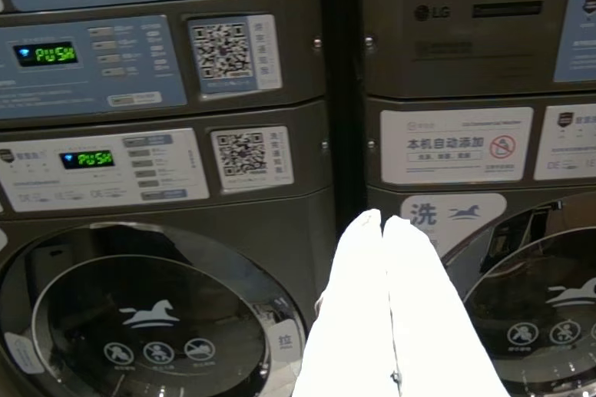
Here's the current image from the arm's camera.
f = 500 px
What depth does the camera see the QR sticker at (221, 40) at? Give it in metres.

About 0.593 m

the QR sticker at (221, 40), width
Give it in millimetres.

About 66 mm

